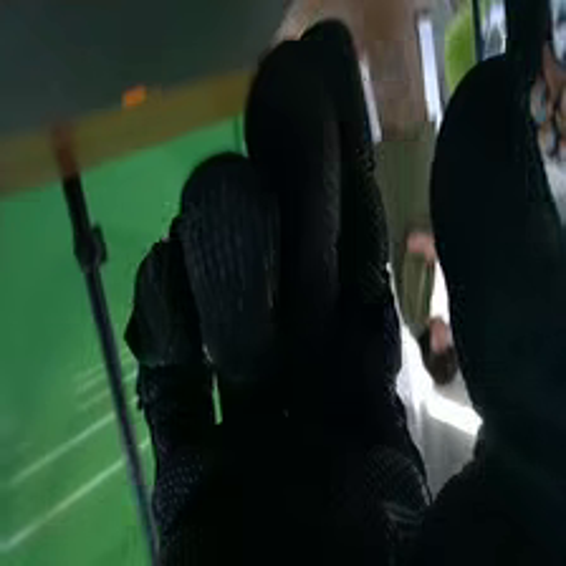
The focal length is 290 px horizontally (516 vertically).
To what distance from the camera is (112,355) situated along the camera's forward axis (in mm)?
394

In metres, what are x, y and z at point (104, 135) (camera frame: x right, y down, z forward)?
(-0.199, -0.090, 0.312)

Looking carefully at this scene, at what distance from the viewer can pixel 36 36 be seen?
18.4cm

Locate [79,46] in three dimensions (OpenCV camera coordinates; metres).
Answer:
(-0.149, -0.095, 0.204)

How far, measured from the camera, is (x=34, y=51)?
0.634ft

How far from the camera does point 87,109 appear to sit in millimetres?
266

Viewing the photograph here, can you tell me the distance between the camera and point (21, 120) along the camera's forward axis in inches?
9.42

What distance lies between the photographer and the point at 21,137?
0.257 m

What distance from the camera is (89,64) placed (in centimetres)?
22.2

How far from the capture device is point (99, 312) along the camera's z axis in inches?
15.17

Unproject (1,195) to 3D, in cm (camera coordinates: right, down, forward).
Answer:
(-32.2, -5.4, 32.1)

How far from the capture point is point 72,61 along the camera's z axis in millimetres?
213

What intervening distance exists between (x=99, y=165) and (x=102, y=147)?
0.039 metres

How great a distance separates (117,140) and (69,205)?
10.5cm
